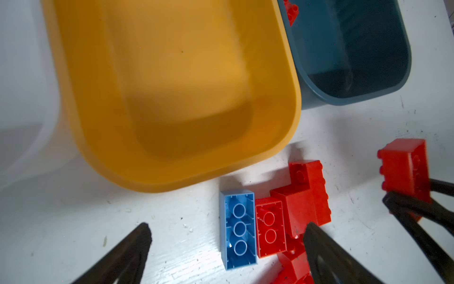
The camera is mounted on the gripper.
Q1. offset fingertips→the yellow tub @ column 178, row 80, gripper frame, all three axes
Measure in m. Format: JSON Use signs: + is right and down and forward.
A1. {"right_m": -0.048, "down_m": -0.063, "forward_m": 0.119}

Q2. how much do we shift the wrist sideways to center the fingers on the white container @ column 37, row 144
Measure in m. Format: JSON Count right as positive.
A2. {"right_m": -0.102}

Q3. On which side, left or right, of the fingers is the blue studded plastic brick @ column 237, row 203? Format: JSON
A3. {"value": "right"}

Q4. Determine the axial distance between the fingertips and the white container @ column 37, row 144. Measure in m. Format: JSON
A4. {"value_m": 0.016}

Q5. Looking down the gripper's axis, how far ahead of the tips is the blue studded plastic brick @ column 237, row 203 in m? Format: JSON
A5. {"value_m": 0.052}

